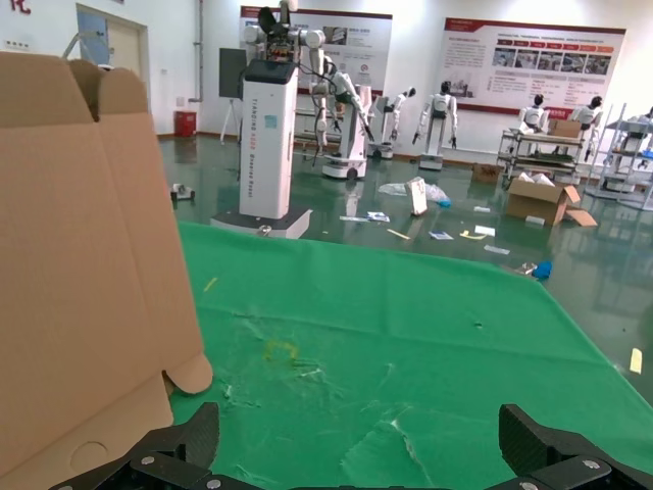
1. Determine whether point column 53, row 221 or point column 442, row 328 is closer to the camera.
point column 53, row 221
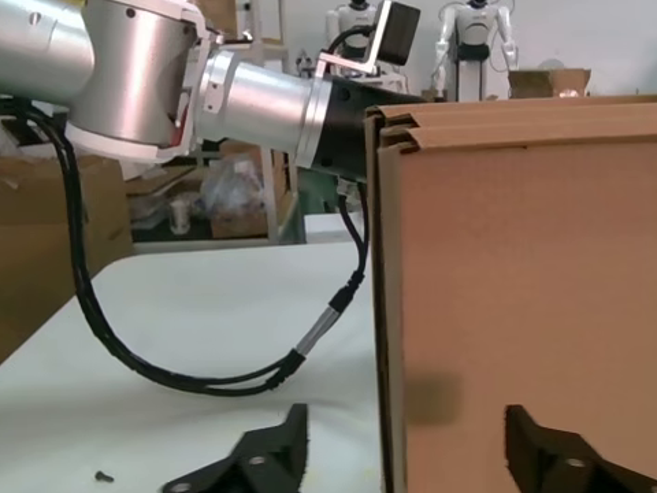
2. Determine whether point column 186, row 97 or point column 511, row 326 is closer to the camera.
point column 511, row 326
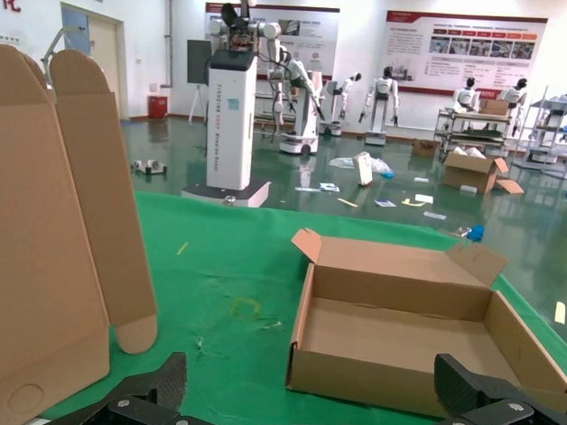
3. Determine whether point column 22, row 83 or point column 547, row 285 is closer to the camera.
point column 22, row 83
